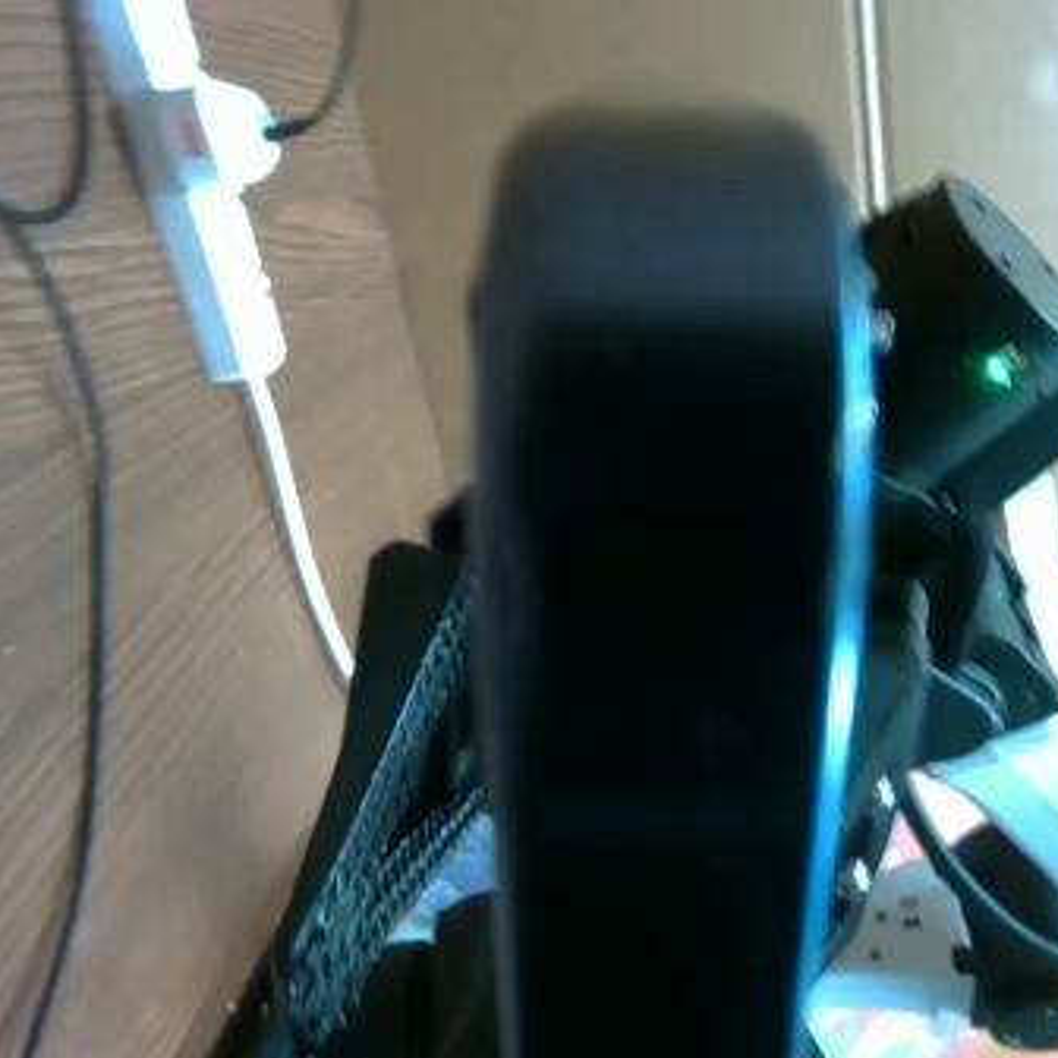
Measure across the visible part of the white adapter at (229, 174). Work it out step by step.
Physical size ≈ 7.0 cm
Edges: (149, 199), (279, 160)
Size in the image = √((279 - 149)² + (199 - 160)²) = 136 px
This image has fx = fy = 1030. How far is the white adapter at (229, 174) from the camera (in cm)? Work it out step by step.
Distance from the camera = focal length × physical size / size in the image = 1030 × 7.0 / 136 = 53.0 cm
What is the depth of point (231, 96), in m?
0.52
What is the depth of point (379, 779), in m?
0.17
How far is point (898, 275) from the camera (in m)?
0.24
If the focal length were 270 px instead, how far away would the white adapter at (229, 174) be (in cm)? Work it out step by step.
Distance from the camera = focal length × physical size / size in the image = 270 × 7.0 / 136 = 13.9 cm
